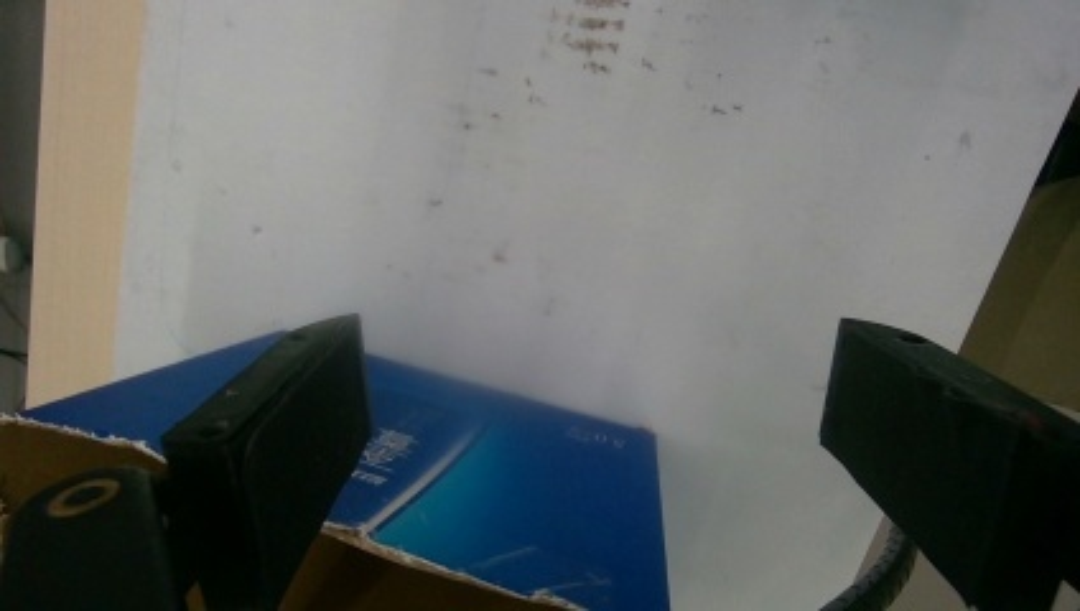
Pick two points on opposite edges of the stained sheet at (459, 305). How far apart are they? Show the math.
Physical size ≈ 52.3 cm
Edges: (120, 305), (976, 305)
Size in pixels = 976 - 120 = 856 px
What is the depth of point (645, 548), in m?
0.218
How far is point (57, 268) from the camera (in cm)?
37.8
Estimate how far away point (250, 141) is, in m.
0.335
